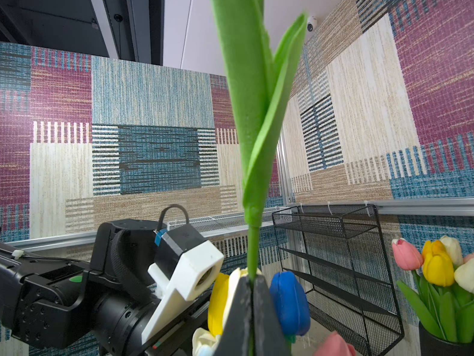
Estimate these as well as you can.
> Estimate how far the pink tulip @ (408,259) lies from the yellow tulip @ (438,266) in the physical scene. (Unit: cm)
3.9 centimeters
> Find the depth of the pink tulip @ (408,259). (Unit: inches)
12.6 inches
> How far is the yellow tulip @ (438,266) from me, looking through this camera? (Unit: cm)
28.5 centimeters
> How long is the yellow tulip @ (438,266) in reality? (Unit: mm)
68 millimeters
